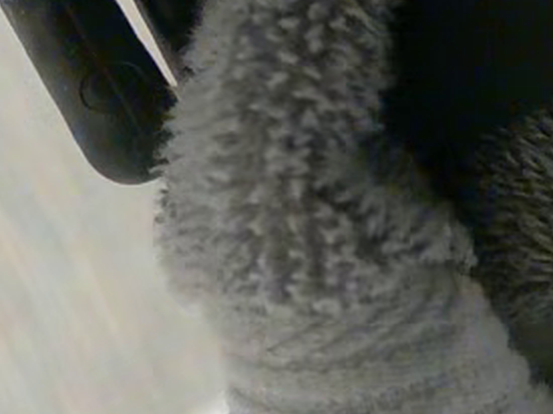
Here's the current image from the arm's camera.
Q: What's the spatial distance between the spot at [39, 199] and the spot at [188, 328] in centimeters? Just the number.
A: 14
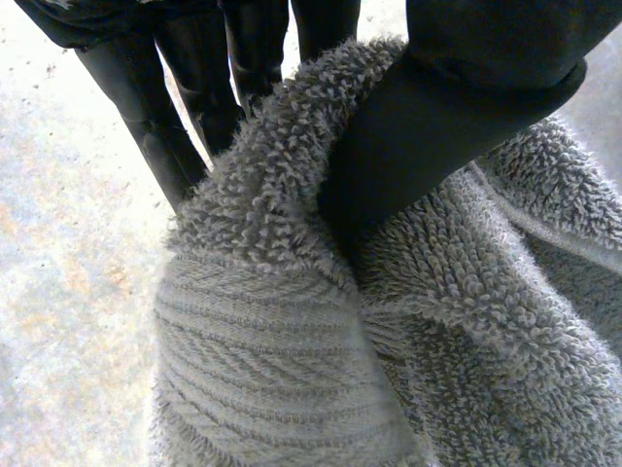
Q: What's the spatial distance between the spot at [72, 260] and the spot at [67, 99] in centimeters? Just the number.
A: 27
